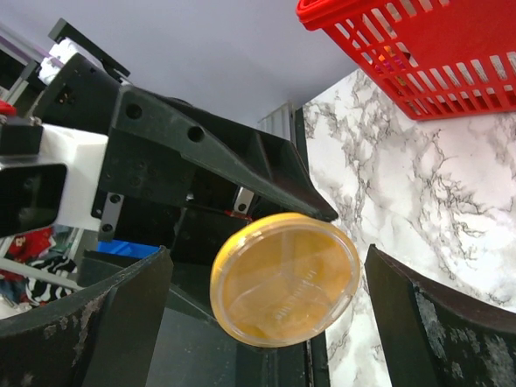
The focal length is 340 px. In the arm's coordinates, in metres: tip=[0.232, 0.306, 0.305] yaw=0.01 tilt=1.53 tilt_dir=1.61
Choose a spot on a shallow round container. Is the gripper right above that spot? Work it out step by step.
Shallow round container: at (284, 280)
Spot straight below the gripper: (324, 291)
Gap right in the image: about -0.014 m
Gap up in the image: about 0.004 m
Image right, in the arm's axes = (cos(yaw), sin(yaw)) = (cos(0.01), sin(0.01)) = (1.000, 0.010)
Image up, in the arm's axes = (-sin(yaw), cos(yaw)) = (-0.010, 1.000)
Move = gap right * image right + gap up * image up = -0.014 * (1.000, 0.010) + 0.004 * (-0.010, 1.000) = (-0.014, 0.004) m
New position = tip + move = (0.232, 0.306) + (-0.014, 0.004) = (0.218, 0.310) m
Length of the move = sqrt((-0.014)^2 + 0.004^2) = 0.015 m
Lined up (within 0.02 m)? 0.015 < 0.02, so yes
